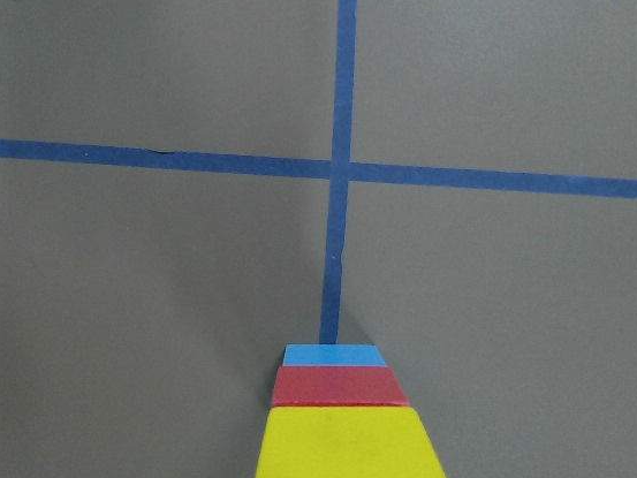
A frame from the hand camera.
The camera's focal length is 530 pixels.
Q: I'm trying to figure out if the spot at pixel (x=187, y=39) or the spot at pixel (x=431, y=471) is closer to the camera. Which? Answer in JSON.
A: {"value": "spot at pixel (x=431, y=471)"}
Q: Estimate the real-world distance between the spot at pixel (x=59, y=457) and the spot at pixel (x=589, y=472). (in cm) Answer in JSON.
A: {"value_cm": 29.1}
Q: how far away is the spot at pixel (x=431, y=471) from the spot at pixel (x=144, y=228)
(in cm) Answer in JSON.
A: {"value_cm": 19.5}
Q: distance camera the spot at pixel (x=589, y=472)
(in cm) Answer in JSON.
A: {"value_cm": 29.7}
Q: What distance separates the spot at pixel (x=348, y=55) from the spot at pixel (x=240, y=119)? (in cm) Answer in JSON.
A: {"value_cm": 6.8}
Q: What's the distance to the spot at pixel (x=59, y=457) from the camera position? (in cm) Answer in JSON.
A: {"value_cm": 29.2}
Q: Find the distance between the spot at pixel (x=348, y=55) and the camera. (in cm) Answer in JSON.
A: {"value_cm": 28.8}
Q: From this vantage point, how far off is the spot at pixel (x=240, y=119)? (in cm) Answer in JSON.
A: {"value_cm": 28.8}
